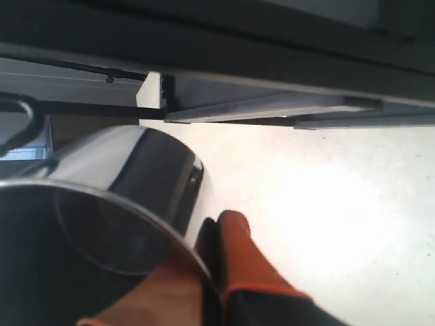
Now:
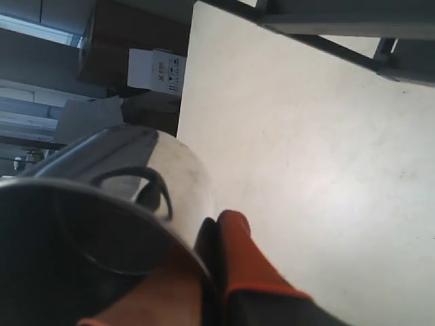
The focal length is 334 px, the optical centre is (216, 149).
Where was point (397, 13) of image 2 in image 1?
[255, 99]
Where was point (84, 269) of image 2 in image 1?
moved
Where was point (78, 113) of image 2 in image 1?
hidden
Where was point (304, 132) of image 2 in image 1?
[257, 194]
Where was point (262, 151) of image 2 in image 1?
hidden
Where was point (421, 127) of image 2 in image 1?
[348, 167]
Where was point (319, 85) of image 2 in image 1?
[256, 147]
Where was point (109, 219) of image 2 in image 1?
moved
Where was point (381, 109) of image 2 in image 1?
[311, 157]
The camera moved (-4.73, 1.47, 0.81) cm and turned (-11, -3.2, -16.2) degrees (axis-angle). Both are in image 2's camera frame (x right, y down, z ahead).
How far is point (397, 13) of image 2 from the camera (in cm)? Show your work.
Match in image 1: (255, 99)
Lens distortion: small
With the camera's turn undone = (255, 99) rotated by (11, 3.2, 16.2) degrees = (299, 47)
Shift in x = 299 - 397 = -98 px
Pixels from centre = 299 - 216 = 83 px
Depth = (focal length × move right - pixels from centre × move ahead) / shift = (334 × (-4.73) - 83 × 0.81) / (-98) = (-1579.82 - 67.23) / (-98) = -1647.05 / (-98) = 16.8 cm
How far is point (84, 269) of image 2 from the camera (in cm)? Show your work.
Match in image 1: it moved, so can't triangulate
Depth by eye ≈ 14.1 cm
